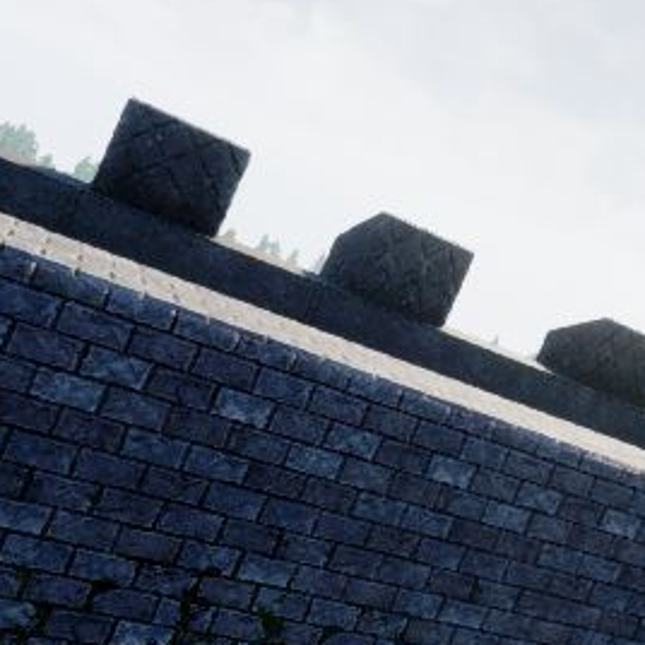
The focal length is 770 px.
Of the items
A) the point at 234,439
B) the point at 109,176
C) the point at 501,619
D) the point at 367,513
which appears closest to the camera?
the point at 234,439

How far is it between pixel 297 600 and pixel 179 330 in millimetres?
1935

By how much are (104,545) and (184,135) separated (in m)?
4.91

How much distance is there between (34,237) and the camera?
4802mm

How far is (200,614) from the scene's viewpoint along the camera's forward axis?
5.00 meters

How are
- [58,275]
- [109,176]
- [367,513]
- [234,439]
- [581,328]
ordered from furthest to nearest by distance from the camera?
[581,328] > [109,176] > [367,513] > [234,439] > [58,275]

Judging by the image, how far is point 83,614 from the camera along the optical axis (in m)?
4.84

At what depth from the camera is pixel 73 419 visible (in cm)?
454

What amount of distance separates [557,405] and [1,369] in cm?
736

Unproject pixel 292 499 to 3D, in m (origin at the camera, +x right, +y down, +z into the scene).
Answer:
(-0.15, 1.09, 4.95)

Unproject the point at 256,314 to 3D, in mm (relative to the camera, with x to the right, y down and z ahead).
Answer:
(-405, -68, 5317)

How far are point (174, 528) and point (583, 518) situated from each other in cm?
285

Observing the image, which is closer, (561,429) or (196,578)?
(196,578)

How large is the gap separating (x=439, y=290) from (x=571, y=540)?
4.45 meters

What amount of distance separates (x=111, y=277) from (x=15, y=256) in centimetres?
50

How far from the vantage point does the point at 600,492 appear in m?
5.48

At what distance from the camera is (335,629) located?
5249 millimetres

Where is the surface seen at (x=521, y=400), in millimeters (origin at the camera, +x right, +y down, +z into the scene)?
(2611, 1006, 9776)

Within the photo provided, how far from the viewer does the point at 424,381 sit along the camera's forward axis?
5.45 m

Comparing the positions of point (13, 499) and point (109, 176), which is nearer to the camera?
point (13, 499)

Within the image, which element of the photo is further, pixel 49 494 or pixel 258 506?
pixel 258 506

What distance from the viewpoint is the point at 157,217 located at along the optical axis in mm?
8429

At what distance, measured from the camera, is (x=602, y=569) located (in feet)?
18.5
